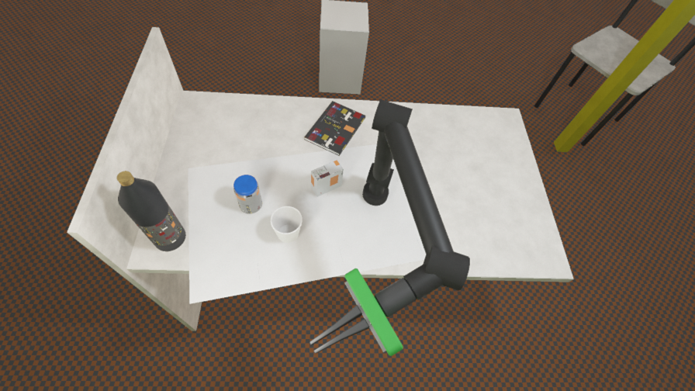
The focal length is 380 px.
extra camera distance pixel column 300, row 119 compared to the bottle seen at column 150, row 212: 46.5 centimeters
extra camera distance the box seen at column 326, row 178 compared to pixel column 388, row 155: 23.0 centimeters
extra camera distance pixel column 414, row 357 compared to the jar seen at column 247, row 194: 61.3 centimeters
